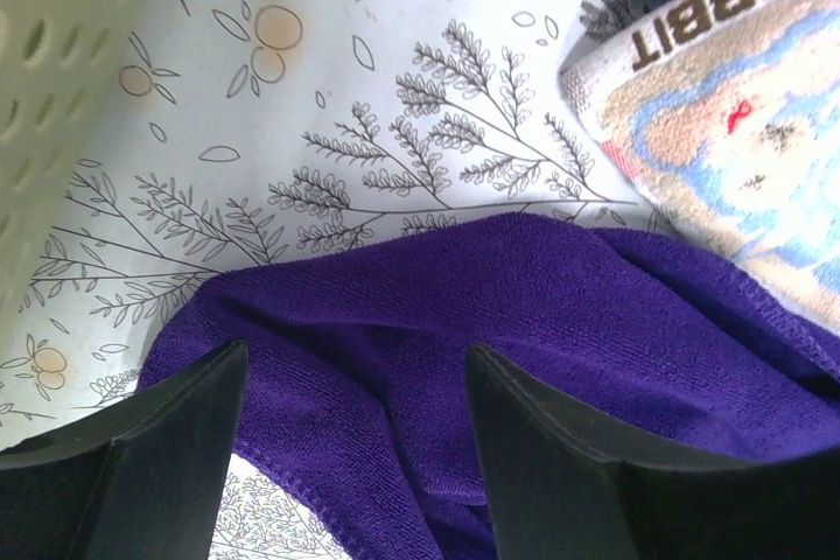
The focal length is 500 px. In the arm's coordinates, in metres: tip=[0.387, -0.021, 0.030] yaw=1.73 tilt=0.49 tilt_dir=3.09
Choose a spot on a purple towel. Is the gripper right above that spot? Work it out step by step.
Purple towel: at (624, 314)
Going straight down, the gripper lands at: (350, 326)
Gap right in the image ≈ 0.084 m
Gap up in the image ≈ 0.009 m
Image right, in the arm's axes = (cos(yaw), sin(yaw)) = (cos(1.73), sin(1.73)) = (-0.159, 0.987)
Image up, in the arm's axes = (-sin(yaw), cos(yaw)) = (-0.987, -0.159)
Move = gap right × image right + gap up × image up = 0.084 × (-0.159, 0.987) + 0.009 × (-0.987, -0.159) = (-0.022, 0.081) m
Goal = tip + move = (0.387, -0.021) + (-0.022, 0.081) = (0.365, 0.060) m
Distance to move = √((-0.022)² + 0.081²) = 0.084 m
Lined up (within 0.02 m)? 0.084 ≥ 0.02, so no
